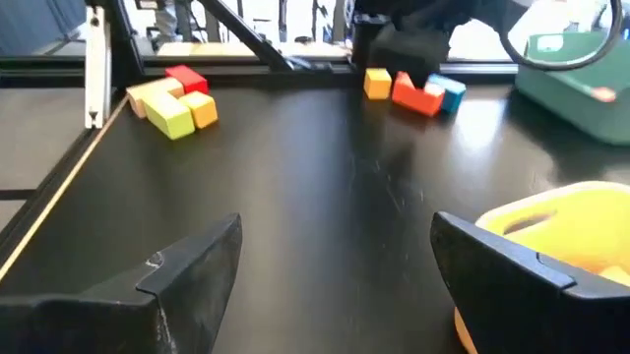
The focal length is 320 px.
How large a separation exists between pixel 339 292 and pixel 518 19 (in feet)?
0.917

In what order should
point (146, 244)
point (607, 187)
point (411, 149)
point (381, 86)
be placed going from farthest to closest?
point (381, 86), point (411, 149), point (146, 244), point (607, 187)

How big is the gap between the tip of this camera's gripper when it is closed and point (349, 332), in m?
0.133

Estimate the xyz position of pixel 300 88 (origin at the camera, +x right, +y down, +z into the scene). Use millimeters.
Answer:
(-19, -134, 486)

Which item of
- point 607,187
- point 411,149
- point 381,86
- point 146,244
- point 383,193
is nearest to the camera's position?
point 607,187

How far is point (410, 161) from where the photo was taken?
35.9 centimetres

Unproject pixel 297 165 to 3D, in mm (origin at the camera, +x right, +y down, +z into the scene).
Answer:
(-16, -12, 345)

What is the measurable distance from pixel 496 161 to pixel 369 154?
0.476 ft

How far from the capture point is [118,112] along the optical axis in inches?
16.34

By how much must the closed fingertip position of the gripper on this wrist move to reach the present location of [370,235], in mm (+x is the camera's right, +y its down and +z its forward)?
(39, 31, 167)

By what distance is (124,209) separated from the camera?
28.7cm

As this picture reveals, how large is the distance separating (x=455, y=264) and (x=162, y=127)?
36.3cm

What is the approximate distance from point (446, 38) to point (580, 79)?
1.187 ft

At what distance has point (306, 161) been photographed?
0.351 meters

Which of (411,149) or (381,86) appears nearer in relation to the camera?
(411,149)

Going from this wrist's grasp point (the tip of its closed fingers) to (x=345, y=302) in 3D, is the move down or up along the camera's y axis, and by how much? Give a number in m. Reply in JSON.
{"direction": "down", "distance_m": 0.070}

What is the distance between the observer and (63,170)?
32.5 cm

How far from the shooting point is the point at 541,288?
0.213ft

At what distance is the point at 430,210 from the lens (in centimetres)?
30.1

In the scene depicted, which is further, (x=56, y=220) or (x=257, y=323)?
(x=56, y=220)

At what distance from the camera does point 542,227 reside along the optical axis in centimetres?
21.6

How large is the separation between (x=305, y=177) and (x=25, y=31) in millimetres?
3268

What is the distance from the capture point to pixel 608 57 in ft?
1.614

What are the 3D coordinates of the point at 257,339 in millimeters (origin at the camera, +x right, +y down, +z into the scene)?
(-36, 104, 206)

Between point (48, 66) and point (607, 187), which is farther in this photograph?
point (48, 66)

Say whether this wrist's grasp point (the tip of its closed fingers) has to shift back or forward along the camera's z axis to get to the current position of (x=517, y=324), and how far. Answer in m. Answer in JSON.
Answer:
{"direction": "back", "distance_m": 0.037}

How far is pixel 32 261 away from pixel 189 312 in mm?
258
